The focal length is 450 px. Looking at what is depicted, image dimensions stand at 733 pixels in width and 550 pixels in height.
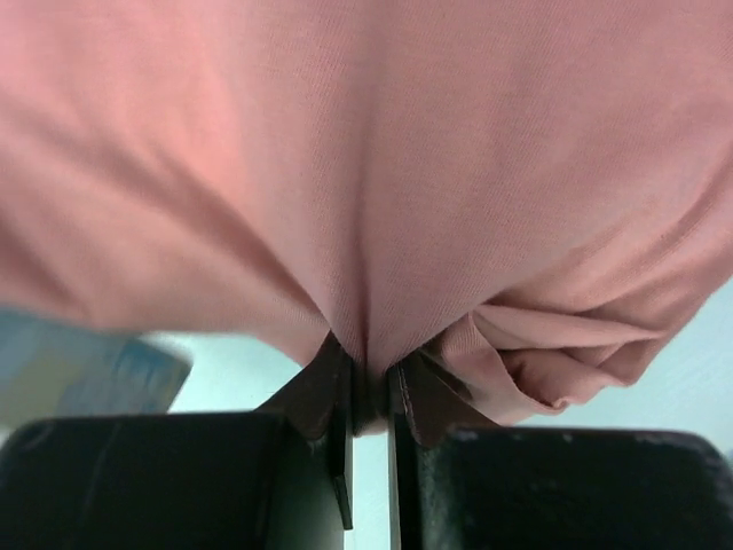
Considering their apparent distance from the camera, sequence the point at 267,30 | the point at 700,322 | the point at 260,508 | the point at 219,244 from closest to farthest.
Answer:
the point at 260,508
the point at 267,30
the point at 219,244
the point at 700,322

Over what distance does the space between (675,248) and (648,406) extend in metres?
0.083

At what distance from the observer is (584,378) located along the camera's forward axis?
0.547 feet

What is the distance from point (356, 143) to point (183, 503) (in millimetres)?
121

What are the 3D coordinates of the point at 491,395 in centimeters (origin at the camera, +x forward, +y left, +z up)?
(15.3, -4.0, -3.9)

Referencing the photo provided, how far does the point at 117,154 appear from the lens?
0.486ft

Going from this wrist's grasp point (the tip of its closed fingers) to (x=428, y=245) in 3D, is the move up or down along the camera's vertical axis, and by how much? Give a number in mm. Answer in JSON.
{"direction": "up", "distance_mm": 29}

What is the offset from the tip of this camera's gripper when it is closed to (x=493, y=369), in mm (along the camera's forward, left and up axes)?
(3, -41, -12)

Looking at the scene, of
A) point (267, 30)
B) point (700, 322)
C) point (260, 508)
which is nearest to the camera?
point (260, 508)

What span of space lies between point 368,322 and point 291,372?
0.079m

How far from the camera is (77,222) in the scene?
162mm

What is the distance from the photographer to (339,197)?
13.7 centimetres

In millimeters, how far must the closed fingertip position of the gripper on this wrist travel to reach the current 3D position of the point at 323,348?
32

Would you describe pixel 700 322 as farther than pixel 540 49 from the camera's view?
Yes

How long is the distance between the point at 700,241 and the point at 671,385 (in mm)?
71

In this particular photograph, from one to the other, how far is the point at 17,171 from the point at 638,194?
0.203 meters

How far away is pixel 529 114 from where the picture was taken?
13.4cm

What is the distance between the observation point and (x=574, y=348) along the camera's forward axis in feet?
0.555

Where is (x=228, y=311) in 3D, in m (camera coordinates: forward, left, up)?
(0.168, 0.055, -0.011)

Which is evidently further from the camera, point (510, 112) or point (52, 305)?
point (52, 305)

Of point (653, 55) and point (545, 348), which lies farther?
point (545, 348)

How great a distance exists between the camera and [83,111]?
144mm

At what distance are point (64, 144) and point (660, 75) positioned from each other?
0.186 metres

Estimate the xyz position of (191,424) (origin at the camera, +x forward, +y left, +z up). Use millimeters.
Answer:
(34, 14, -11)

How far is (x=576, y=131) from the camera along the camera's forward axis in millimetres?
134

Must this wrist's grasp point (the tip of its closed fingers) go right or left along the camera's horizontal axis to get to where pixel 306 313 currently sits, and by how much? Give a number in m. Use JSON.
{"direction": "left", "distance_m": 0.022}

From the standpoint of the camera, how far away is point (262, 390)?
0.197 m
